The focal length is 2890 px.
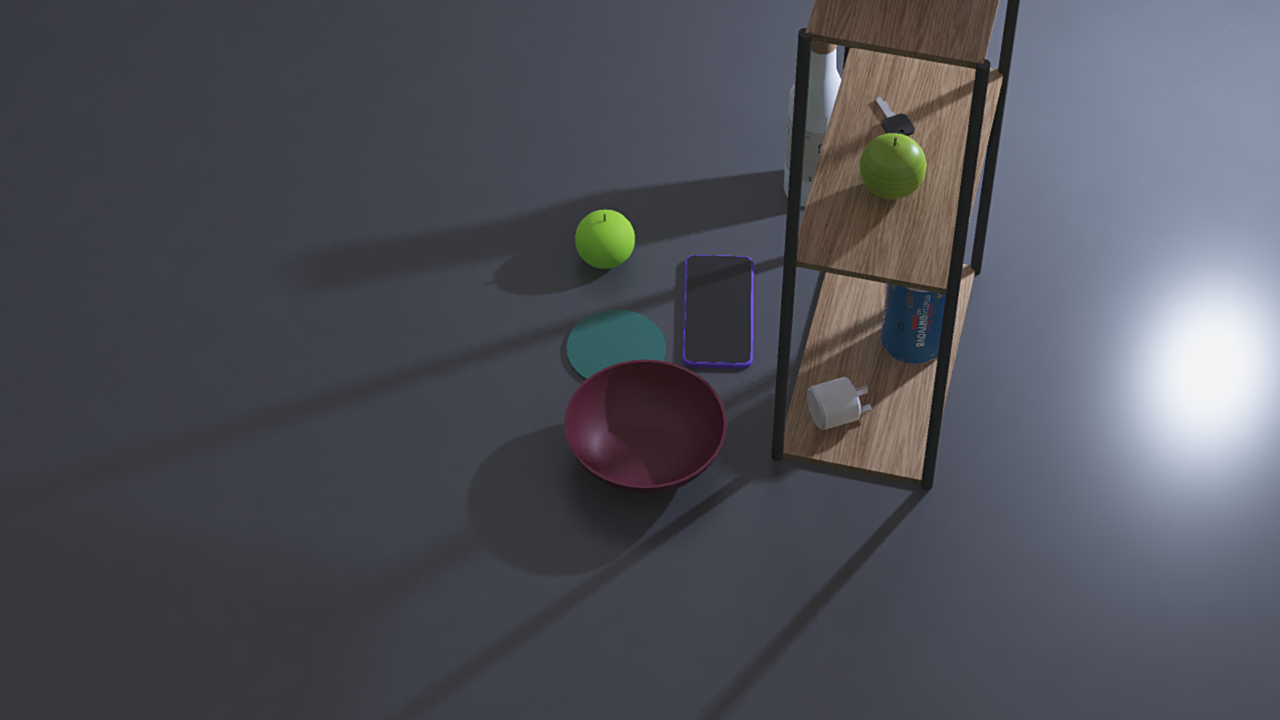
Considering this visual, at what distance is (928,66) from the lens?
2.80 metres

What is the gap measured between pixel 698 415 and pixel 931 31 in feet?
1.95

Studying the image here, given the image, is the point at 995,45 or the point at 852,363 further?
the point at 995,45

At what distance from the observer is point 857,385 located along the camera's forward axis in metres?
2.92

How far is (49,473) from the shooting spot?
2.85 m

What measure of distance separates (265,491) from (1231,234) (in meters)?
1.05

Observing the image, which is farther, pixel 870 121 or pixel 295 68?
pixel 295 68

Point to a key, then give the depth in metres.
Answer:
(895, 121), 2.746 metres

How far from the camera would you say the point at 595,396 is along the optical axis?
9.443 feet

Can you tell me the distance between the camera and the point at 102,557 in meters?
2.79

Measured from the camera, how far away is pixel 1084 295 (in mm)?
3004

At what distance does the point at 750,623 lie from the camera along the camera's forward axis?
108.05 inches

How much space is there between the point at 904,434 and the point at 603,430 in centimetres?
30.0

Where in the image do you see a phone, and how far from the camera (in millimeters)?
(718, 312), 2977 millimeters

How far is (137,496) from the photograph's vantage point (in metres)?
2.84

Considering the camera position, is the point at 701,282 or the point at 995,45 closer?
the point at 701,282

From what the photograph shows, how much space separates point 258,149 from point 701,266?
1.667 ft

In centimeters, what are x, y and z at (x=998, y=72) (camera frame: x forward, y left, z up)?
(279.2, -34.7, 27.8)

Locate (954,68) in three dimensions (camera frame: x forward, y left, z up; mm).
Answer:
(2796, -304, 282)
